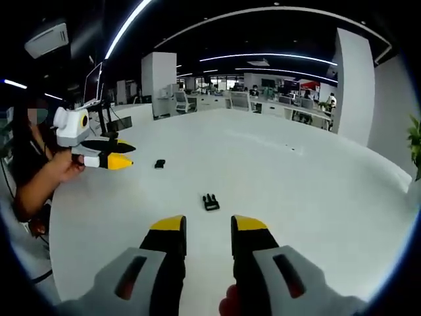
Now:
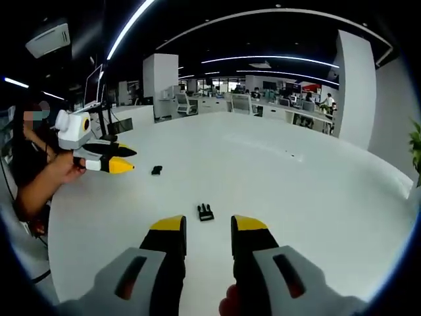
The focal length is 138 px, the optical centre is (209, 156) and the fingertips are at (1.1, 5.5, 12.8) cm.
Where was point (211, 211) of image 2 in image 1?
[217, 201]
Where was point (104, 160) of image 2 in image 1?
[102, 156]
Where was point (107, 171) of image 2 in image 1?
[106, 167]
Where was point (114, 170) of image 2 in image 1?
[113, 166]
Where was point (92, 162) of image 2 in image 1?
[90, 159]
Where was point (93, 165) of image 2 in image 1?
[92, 162]
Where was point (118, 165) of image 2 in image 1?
[117, 161]
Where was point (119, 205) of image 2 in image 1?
[118, 202]
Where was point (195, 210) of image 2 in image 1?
[200, 200]
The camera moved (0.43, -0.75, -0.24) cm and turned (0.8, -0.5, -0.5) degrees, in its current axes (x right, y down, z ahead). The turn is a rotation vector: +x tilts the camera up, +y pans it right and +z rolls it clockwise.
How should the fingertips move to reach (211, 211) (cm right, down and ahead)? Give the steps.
Match in image 1: (217, 201)
Lens distortion: small
Corrected for the turn = (217, 201) rotated by (-0.8, 0.5, 0.5) degrees = (218, 203)
Disparity in y = 203 - 211 = -8 px, too small to triangulate
Estimated depth ≈ 19.5 cm
Right of the camera ≈ 0.3 cm
Down from the camera ≈ 8.2 cm
From the fingertips = (right, down, depth) - fingertips = (0.3, 8.2, 19.5) - (1.1, 5.5, 12.8) = (-0.8, 2.7, 6.7) cm
Between the fingers? no
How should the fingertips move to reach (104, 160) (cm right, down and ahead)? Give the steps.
Match in image 1: (102, 156)
Lens distortion: too large to triangulate
Estimated depth ≈ 20.1 cm
Right of the camera ≈ -19.6 cm
Down from the camera ≈ 0.7 cm
From the fingertips = (right, down, depth) - fingertips = (-19.6, 0.7, 20.1) - (1.1, 5.5, 12.8) = (-20.7, -4.8, 7.3) cm
Between the fingers? no
